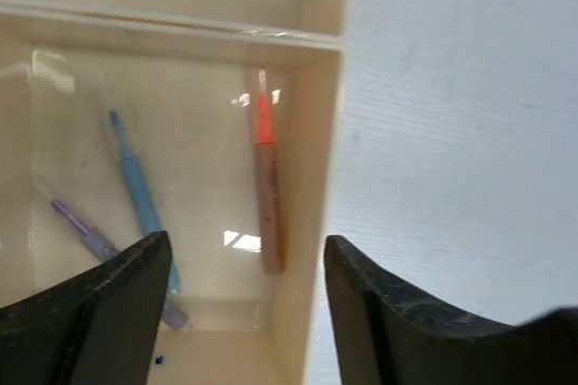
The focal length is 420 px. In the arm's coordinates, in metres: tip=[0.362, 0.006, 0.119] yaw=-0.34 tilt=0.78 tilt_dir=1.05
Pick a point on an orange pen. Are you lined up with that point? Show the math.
Orange pen: at (267, 193)
Where the gripper would land if lowered vertically: (224, 206)
Offset right in the image ≈ 0.024 m
Offset up in the image ≈ 0.008 m
Image right, in the arm's axes = (cos(yaw), sin(yaw)) = (cos(-0.34), sin(-0.34)) = (0.943, -0.333)
Image up, in the arm's axes = (-sin(yaw), cos(yaw)) = (0.333, 0.943)
Move = offset right × image right + offset up × image up = 0.024 × (0.943, -0.333) + 0.008 × (0.333, 0.943) = (0.025, 0.000) m
Goal = tip + move = (0.362, 0.006) + (0.025, 0.000) = (0.387, 0.006) m
Length of the move = √(0.025² + 0.000²) = 0.025 m
Lined up (within 0.02 m)? 0.025 ≥ 0.02, so no
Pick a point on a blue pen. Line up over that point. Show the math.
Blue pen: at (140, 193)
Where the gripper would land if lowered vertically: (224, 206)
Offset right in the image ≈ -0.046 m
Offset up in the image ≈ 0.009 m
Image right, in the arm's axes = (cos(yaw), sin(yaw)) = (cos(-0.34), sin(-0.34)) = (0.943, -0.333)
Image up, in the arm's axes = (-sin(yaw), cos(yaw)) = (0.333, 0.943)
Move = offset right × image right + offset up × image up = -0.046 × (0.943, -0.333) + 0.009 × (0.333, 0.943) = (-0.040, 0.024) m
Goal = tip + move = (0.362, 0.006) + (-0.040, 0.024) = (0.322, 0.030) m
Length of the move = √((-0.040)² + 0.024²) = 0.047 m
Lined up before the move (within 0.02 m)? 0.047 ≥ 0.02, so no
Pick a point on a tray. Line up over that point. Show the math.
Tray: at (317, 203)
Where the gripper would land if lowered vertically: (224, 206)
Offset right in the image ≈ 0.036 m
Offset up in the image ≈ 0.010 m
Image right, in the arm's axes = (cos(yaw), sin(yaw)) = (cos(-0.34), sin(-0.34)) = (0.943, -0.333)
Image up, in the arm's axes = (-sin(yaw), cos(yaw)) = (0.333, 0.943)
Move = offset right × image right + offset up × image up = 0.036 × (0.943, -0.333) + 0.010 × (0.333, 0.943) = (0.037, -0.003) m
Goal = tip + move = (0.362, 0.006) + (0.037, -0.003) = (0.399, 0.003) m
Length of the move = √(0.037² + (-0.003)²) = 0.037 m
Lined up before the move (within 0.02 m)? 0.037 ≥ 0.02, so no
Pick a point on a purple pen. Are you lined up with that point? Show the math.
Purple pen: at (87, 230)
Where the gripper would land if lowered vertically: (224, 206)
Offset right in the image ≈ -0.076 m
Offset up in the image ≈ -0.011 m
Image right, in the arm's axes = (cos(yaw), sin(yaw)) = (cos(-0.34), sin(-0.34)) = (0.943, -0.333)
Image up, in the arm's axes = (-sin(yaw), cos(yaw)) = (0.333, 0.943)
Move = offset right × image right + offset up × image up = -0.076 × (0.943, -0.333) + (-0.011) × (0.333, 0.943) = (-0.075, 0.015) m
Goal = tip + move = (0.362, 0.006) + (-0.075, 0.015) = (0.287, 0.021) m
Length of the move = √((-0.075)² + 0.015²) = 0.076 m
Lined up (within 0.02 m)? 0.076 ≥ 0.02, so no
